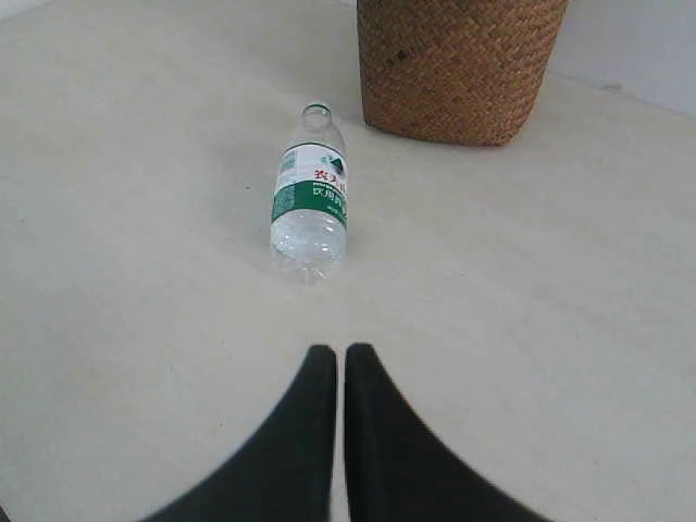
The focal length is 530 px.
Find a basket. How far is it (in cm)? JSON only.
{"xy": [457, 66], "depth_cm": 49.4}
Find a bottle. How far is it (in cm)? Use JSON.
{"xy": [310, 193], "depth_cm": 41.6}
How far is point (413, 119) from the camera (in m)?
0.551
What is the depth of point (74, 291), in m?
0.458
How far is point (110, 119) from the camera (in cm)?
63.5
